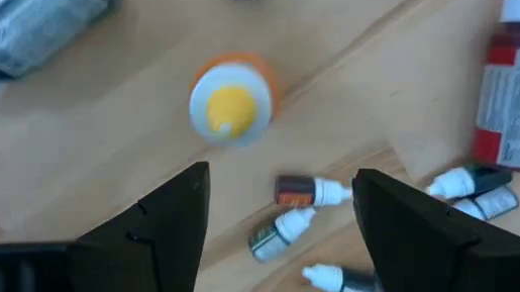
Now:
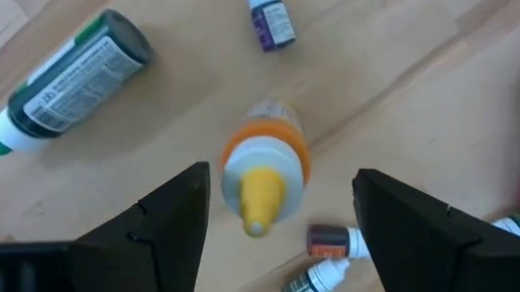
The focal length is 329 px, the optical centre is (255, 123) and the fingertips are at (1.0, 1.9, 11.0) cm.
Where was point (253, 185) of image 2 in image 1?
[222, 103]
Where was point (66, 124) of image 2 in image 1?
[23, 67]
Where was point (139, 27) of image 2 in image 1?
out of view
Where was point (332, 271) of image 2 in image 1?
[298, 219]
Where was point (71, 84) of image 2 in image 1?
[28, 21]
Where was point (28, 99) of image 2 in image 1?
out of view
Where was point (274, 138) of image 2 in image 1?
[247, 64]
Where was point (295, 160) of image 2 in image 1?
[267, 92]
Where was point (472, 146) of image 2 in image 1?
[431, 100]
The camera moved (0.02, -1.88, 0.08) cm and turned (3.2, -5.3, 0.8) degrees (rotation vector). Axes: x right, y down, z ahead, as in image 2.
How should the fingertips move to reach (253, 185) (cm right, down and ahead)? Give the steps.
Same point in image 1: (222, 103)
Lens distortion: small
Without the rotation = (222, 103) rotated by (-3.2, 5.3, -0.8) degrees = (252, 122)
Disparity in y = 122 - 185 = -63 px
Pixels from centre = 122 - 123 = -1 px
Depth = (focal length · move down - pixels from centre · move ahead) / disparity = (329 · (-1.88) - (-1) · 0.08) / (-63) = (-618.52 - (-0.08)) / (-63) = -618.44 / (-63) = 9.8 cm
Right of the camera = (x - centre x) · depth / focal length = (253 - 255) · 9.8 / 329 = -0.1 cm
Down from the camera = (y - centre y) · depth / focal length = (185 - 123) · 9.8 / 329 = 1.8 cm
Offset = (right, down, depth) - fingertips = (-0.1, 1.8, 9.8) - (1.0, 1.9, 11.0) = (-1.1, -0.1, -1.2) cm
Is that point where the fingertips would close? yes
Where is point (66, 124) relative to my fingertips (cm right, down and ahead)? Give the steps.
Same point in image 1: (23, 67)
Lens distortion: small
Without the rotation = (23, 67) rotated by (-3.2, 5.3, -0.8) degrees = (67, 91)
Disparity in y = 91 - 124 = -33 px
Pixels from centre = 91 - 123 = -32 px
Depth = (focal length · move down - pixels from centre · move ahead) / disparity = (329 · (-1.88) - (-32) · 0.08) / (-33) = (-618.52 - (-2.56)) / (-33) = -615.96 / (-33) = 18.7 cm
Right of the camera ≈ -10.9 cm
Down from the camera ≈ 0.1 cm
Offset = (right, down, depth) - fingertips = (-10.9, 0.1, 18.7) - (1.0, 1.9, 11.0) = (-11.9, -1.8, 7.7) cm
Is that point where the fingertips would close? no
